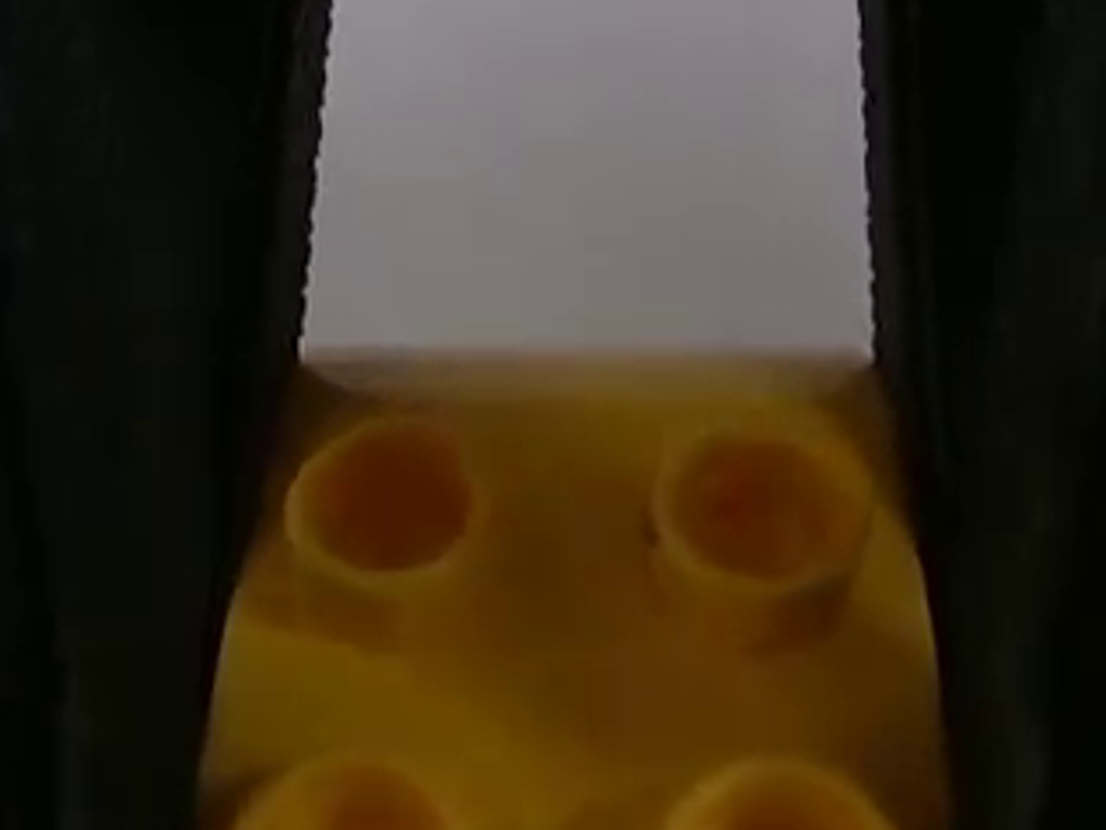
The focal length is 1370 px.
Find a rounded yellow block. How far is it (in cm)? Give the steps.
Pixel: (757, 513)
Endpoints: (719, 634), (787, 431)
Size in the image = sqrt((787 - 719)**2 + (634 - 431)**2) = 214 px
Physical size ~ 1.1 cm
Distance from the camera = focal length * physical size / size in the image = 1370 * 1.1 / 214 = 7.0 cm
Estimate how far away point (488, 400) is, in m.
0.074
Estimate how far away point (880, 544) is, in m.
0.070
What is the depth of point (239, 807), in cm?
6.4
